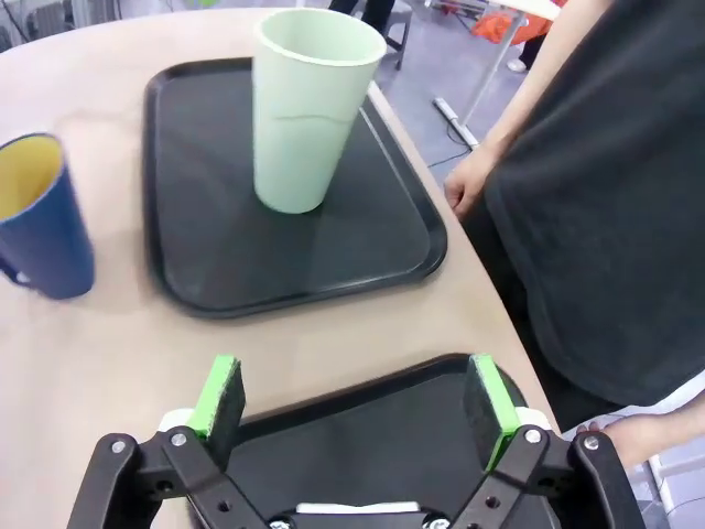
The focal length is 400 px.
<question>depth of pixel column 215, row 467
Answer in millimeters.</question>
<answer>Somewhere near 85 millimeters.</answer>
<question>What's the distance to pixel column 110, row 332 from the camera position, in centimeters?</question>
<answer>Maybe 25.9 centimeters.</answer>
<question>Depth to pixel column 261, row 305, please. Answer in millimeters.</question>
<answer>Somewhere near 293 millimeters.</answer>
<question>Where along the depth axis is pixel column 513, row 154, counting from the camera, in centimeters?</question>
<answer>Estimated at 44.1 centimeters.</answer>
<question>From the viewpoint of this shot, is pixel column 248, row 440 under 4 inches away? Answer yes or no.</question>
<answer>no</answer>
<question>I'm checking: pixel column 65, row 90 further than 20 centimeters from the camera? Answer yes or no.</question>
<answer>yes</answer>
